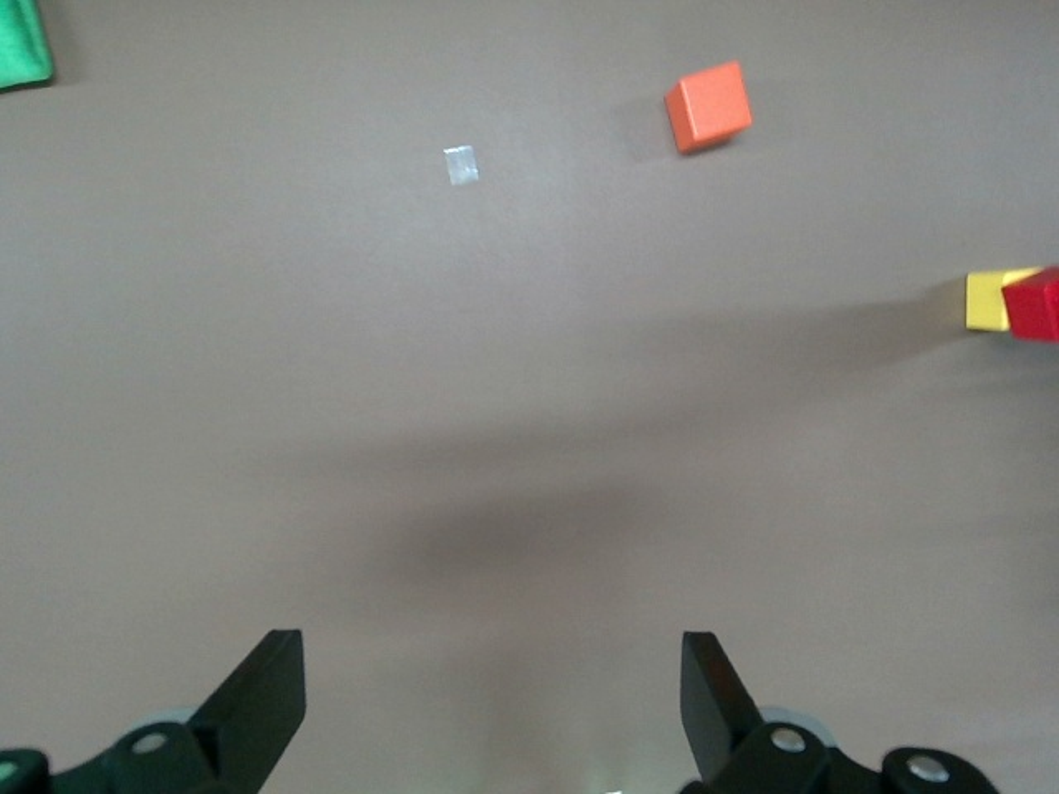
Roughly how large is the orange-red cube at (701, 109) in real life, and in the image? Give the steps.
Physical span ≈ 6.2 cm
Endpoints: (670, 120), (745, 95)
Span in pixels = √((745 − 670)² + (120 − 95)²) = 79 px
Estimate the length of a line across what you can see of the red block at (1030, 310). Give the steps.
Physical span ≈ 5.1 cm
Endpoints: (1030, 277), (1030, 338)
Span in pixels = 338 − 277 = 61 px
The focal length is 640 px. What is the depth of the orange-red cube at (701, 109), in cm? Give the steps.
Depth = focal length × physical span ÷ span in pixels = 640 × 6.2 ÷ 79 = 50.2 cm
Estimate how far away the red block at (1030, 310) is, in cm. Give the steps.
Depth = focal length × physical span ÷ span in pixels = 640 × 5.1 ÷ 61 = 53.5 cm
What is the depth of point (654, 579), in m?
0.633
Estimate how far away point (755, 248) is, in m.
0.580
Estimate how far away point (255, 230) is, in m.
0.554
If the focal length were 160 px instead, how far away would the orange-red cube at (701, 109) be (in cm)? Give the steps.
Depth = focal length × physical span ÷ span in pixels = 160 × 6.2 ÷ 79 = 12.6 cm
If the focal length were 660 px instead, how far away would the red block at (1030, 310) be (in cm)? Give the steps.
Depth = focal length × physical span ÷ span in pixels = 660 × 5.1 ÷ 61 = 55.2 cm
